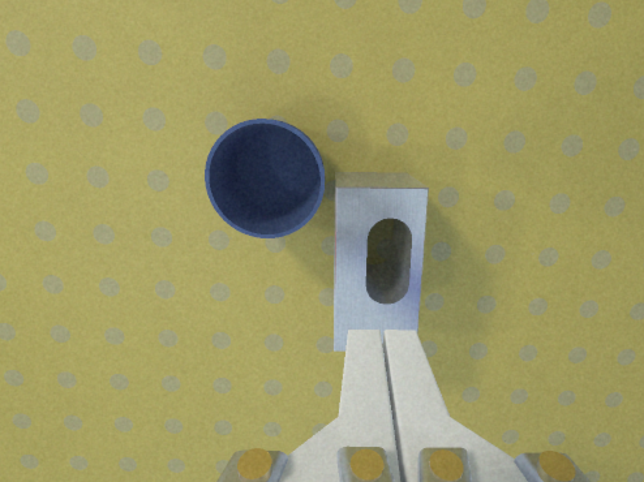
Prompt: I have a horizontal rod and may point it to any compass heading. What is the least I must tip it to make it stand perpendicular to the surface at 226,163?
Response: About 5 deg

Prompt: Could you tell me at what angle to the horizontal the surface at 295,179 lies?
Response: About 0 deg

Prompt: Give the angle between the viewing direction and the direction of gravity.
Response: About 16 deg

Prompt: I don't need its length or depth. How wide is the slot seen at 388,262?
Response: About 2 cm

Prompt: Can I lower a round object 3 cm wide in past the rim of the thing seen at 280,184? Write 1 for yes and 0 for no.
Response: 1

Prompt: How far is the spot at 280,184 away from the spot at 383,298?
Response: About 8 cm

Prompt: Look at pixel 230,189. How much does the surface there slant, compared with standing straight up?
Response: About 6 deg

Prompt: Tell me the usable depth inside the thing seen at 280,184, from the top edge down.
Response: About 4 cm

